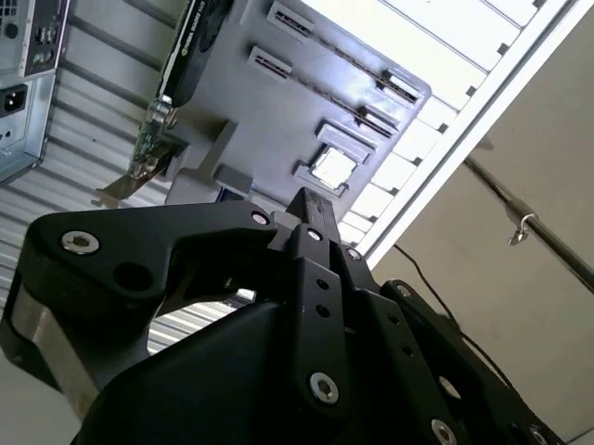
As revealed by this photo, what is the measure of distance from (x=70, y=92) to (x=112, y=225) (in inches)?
13.24

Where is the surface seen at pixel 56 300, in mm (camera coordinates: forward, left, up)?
(65, 43, -14)

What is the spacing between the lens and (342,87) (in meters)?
0.328

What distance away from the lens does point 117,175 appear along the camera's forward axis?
0.383m

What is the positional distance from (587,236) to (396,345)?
1.700 m

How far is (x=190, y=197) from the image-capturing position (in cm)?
23.4

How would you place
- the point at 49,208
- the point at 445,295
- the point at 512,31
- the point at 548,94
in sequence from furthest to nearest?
the point at 445,295 > the point at 548,94 > the point at 49,208 > the point at 512,31

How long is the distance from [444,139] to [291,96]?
0.157 metres

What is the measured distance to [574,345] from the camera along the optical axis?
1.707 m

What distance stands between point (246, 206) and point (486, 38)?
30.9cm

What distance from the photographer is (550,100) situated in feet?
3.681

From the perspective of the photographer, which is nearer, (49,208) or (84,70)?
(84,70)

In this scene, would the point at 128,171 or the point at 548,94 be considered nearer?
the point at 128,171

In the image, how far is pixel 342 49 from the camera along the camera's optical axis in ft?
1.023

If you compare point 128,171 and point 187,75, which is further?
point 128,171

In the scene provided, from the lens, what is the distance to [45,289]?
0.213ft

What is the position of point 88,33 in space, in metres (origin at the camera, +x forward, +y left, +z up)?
(0.313, 0.179, 0.162)

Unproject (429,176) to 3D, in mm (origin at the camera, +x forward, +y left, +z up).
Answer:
(385, -140, 47)

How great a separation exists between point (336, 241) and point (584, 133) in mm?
1427

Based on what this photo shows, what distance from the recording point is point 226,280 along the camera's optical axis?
4.11 inches

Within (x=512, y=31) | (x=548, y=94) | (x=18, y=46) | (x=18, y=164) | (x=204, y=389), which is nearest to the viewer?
(x=204, y=389)

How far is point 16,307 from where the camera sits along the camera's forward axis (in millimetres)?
72

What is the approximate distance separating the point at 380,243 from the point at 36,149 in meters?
0.372
